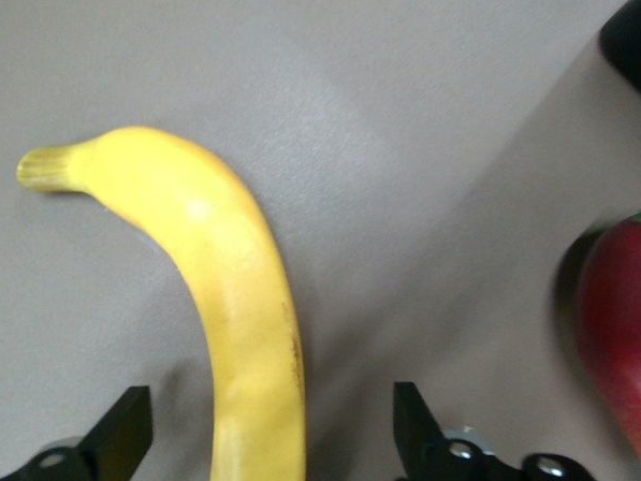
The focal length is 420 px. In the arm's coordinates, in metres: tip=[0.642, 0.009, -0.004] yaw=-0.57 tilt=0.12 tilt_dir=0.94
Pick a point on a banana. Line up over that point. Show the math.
Banana: pixel (221, 296)
Going straight down, the gripper lands at: (274, 393)
Error right in the picture ≈ -0.015 m
Error up in the picture ≈ 0.042 m
Picture right, in the arm's axes = (cos(yaw), sin(yaw)) = (cos(-0.57), sin(-0.57)) = (0.842, -0.540)
Picture up, in the arm's axes = (-sin(yaw), cos(yaw)) = (0.540, 0.842)
Move = error right · picture right + error up · picture up = -0.015 · (0.842, -0.540) + 0.042 · (0.540, 0.842) = (0.010, 0.043) m
New position = tip + move = (0.642, 0.009) + (0.010, 0.043) = (0.652, 0.052) m
Length of the move = √(0.010² + 0.043²) = 0.044 m
Lined up before moving (within 0.02 m)? 0.044 ≥ 0.02, so no
